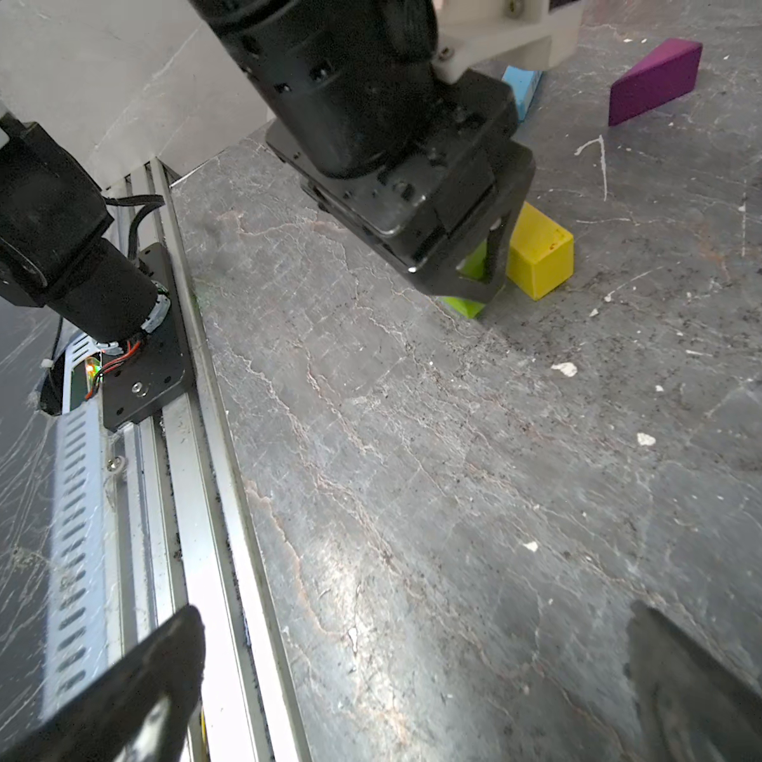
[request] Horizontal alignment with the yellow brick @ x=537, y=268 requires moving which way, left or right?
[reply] right
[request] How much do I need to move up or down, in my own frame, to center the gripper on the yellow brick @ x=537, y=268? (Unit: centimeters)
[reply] up: 3.4
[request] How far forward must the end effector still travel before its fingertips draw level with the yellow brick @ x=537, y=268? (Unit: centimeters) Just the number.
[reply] 17.9
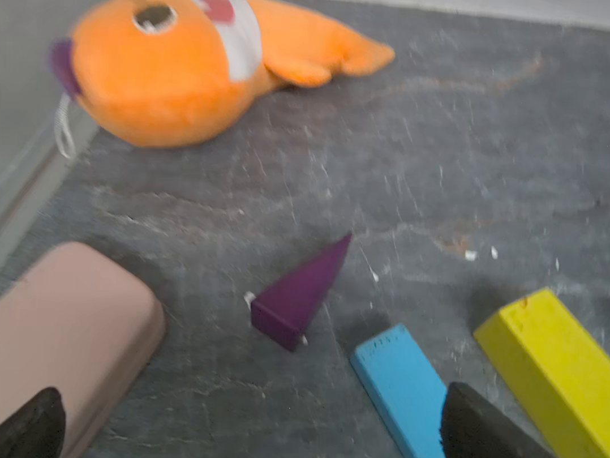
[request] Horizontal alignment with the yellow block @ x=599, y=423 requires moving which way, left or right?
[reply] right
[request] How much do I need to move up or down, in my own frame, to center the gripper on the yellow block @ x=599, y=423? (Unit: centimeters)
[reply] down: 4.9
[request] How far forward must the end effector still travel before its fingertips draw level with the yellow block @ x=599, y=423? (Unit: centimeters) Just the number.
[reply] 3.0
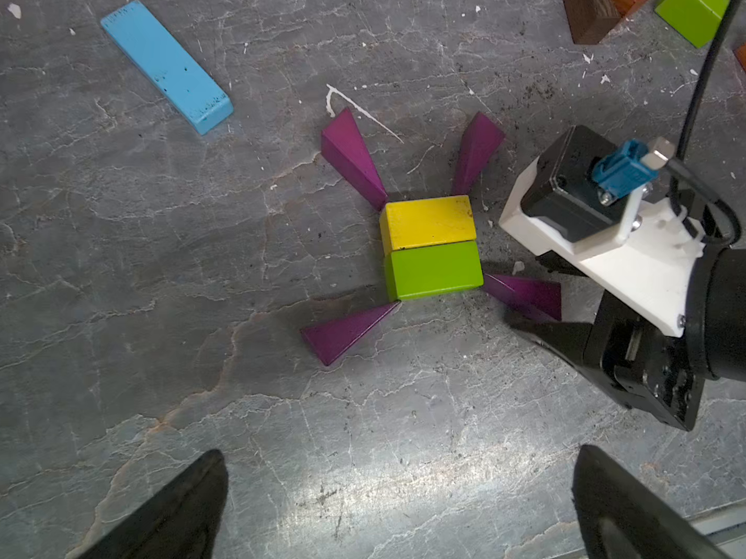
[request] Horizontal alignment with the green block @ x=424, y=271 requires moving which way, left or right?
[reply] right
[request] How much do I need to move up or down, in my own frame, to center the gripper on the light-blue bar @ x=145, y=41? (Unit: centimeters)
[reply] up: 11.2
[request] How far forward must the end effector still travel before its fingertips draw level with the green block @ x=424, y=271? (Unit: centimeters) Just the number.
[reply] 13.9
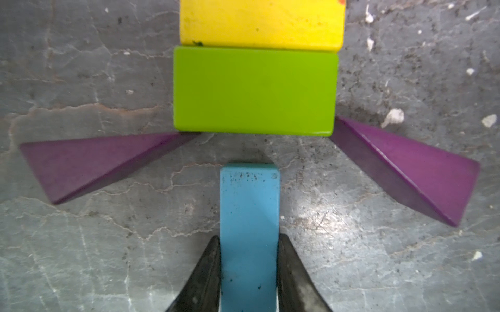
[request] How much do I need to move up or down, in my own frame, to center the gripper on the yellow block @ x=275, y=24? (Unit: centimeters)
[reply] up: 9.7
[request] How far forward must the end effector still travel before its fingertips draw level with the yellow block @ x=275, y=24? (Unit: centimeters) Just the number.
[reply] 1.2
